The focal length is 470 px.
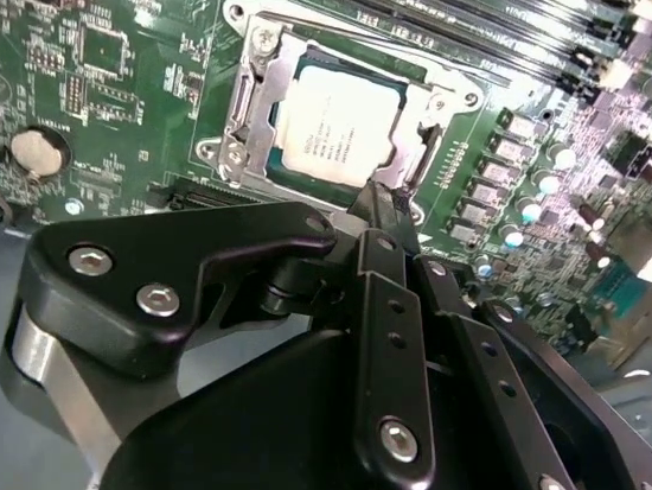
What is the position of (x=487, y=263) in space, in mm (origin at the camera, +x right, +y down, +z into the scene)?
(75, 9, 215)

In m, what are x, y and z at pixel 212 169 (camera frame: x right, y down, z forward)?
(-0.048, -0.033, 0.203)

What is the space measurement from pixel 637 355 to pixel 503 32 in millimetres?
156

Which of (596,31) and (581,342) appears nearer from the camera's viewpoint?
(596,31)

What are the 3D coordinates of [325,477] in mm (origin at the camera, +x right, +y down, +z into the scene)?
(0, 31, 62)

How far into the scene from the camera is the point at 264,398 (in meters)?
0.070

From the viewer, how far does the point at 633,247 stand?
0.646ft

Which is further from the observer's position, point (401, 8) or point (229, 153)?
point (229, 153)

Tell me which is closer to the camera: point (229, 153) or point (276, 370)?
point (276, 370)

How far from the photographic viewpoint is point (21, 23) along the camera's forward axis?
17.5cm

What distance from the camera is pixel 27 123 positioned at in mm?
196

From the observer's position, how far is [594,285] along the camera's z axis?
22.7 centimetres

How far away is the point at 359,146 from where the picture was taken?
185 mm

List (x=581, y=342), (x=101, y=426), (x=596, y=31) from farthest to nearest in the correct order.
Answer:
(x=581, y=342)
(x=596, y=31)
(x=101, y=426)

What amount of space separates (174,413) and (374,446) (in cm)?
2.7

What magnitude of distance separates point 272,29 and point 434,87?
0.063 metres

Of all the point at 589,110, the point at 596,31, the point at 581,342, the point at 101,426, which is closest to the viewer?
the point at 101,426

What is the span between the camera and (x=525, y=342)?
10.6 centimetres

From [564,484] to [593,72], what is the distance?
0.149 meters

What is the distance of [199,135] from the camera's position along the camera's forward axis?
195mm

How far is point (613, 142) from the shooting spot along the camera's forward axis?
18.9 centimetres

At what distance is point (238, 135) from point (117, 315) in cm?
13.5

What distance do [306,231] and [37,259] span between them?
55 millimetres
